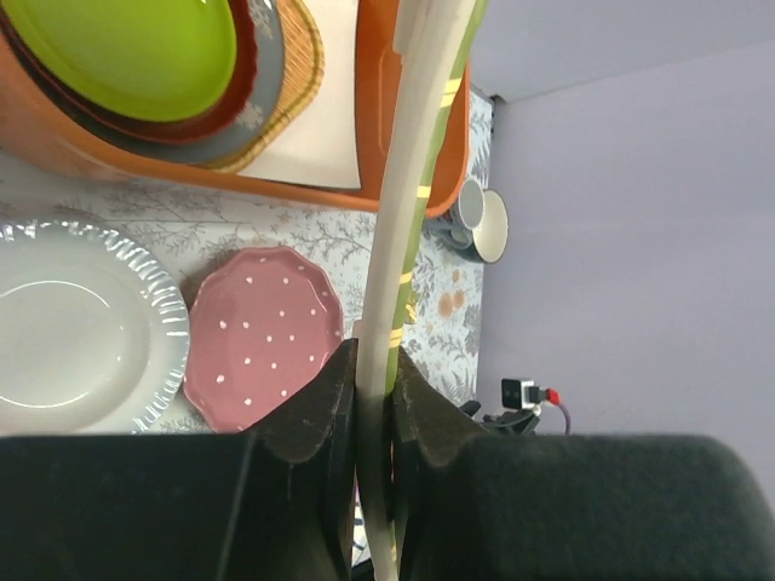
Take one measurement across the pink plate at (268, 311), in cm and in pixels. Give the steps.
True size ≈ 18.7 cm
Opposite edges: (184, 387), (326, 276)
Size in the image = √((326 - 184)² + (387 - 276)²) = 180 px
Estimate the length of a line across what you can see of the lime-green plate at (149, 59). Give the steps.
True size ≈ 13.0 cm
Opposite edges: (41, 61), (234, 61)
Size in the image = 234 - 41 = 193 px
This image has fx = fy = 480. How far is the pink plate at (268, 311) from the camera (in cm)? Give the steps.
Depth = focal length · true size / size in the image = 480 · 18.7 / 180 = 49.9 cm
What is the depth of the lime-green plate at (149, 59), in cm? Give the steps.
Depth = focal length · true size / size in the image = 480 · 13.0 / 193 = 32.3 cm
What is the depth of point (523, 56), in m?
0.719
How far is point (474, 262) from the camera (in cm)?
74.7
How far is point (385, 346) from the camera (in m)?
0.103
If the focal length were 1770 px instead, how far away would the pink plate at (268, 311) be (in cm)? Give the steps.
Depth = focal length · true size / size in the image = 1770 · 18.7 / 180 = 183.9 cm
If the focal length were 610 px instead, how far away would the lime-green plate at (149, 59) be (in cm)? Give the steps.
Depth = focal length · true size / size in the image = 610 · 13.0 / 193 = 41.1 cm
